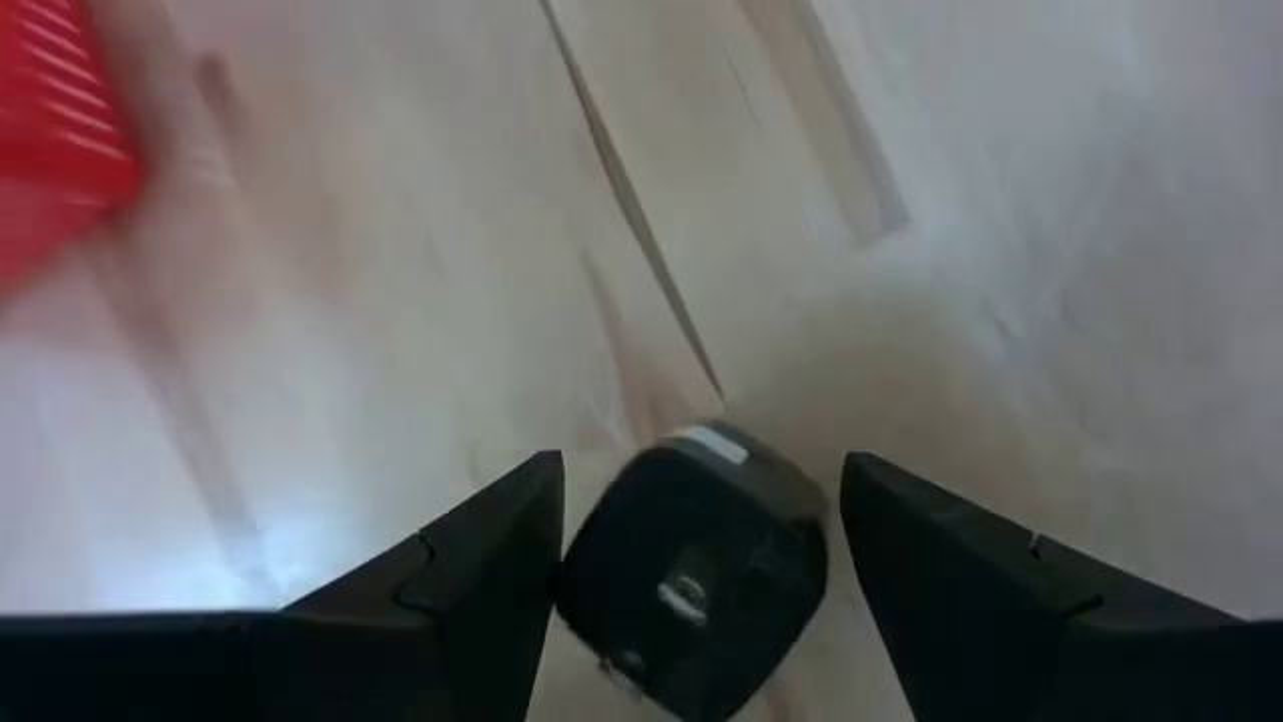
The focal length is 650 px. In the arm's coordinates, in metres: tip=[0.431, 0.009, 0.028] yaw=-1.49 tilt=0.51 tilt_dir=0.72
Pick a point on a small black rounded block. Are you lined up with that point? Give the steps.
Small black rounded block: pixel (692, 572)
Going straight down, the gripper lands at: (707, 480)
Offset right in the image ≈ 0.003 m
Offset up in the image ≈ -0.009 m
Image right, in the arm's axes = (cos(yaw), sin(yaw)) = (cos(-1.49), sin(-1.49)) = (0.081, -0.997)
Image up, in the arm's axes = (-sin(yaw), cos(yaw)) = (0.997, 0.081)
Move = offset right · image right + offset up · image up = 0.003 · (0.081, -0.997) + (-0.009) · (0.997, 0.081) = (-0.009, -0.004) m
Target = tip + move = (0.431, 0.009) + (-0.009, -0.004) = (0.422, 0.005) m
Length of the move = √((-0.009)² + (-0.004)²) = 0.010 m
Lined up (within 0.02 m)? 0.010 < 0.02, so yes
